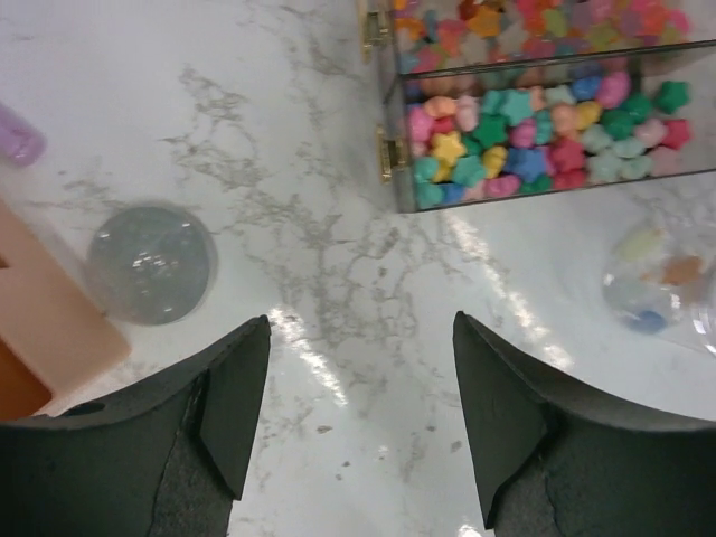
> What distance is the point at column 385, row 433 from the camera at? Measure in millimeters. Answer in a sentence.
The point at column 385, row 433 is at a depth of 338 mm.
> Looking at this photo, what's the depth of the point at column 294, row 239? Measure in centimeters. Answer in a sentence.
From where the picture was taken, the point at column 294, row 239 is about 31.9 cm away.
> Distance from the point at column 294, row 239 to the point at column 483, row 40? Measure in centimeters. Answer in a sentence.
A straight line from the point at column 483, row 40 to the point at column 294, row 239 would be 19.2 cm long.
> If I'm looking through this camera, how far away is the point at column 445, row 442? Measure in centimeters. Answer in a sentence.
The point at column 445, row 442 is at a depth of 34.3 cm.
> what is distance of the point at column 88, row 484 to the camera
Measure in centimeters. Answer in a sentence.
The point at column 88, row 484 lies at roughly 5.5 cm from the camera.
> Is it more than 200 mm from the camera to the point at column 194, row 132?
Yes
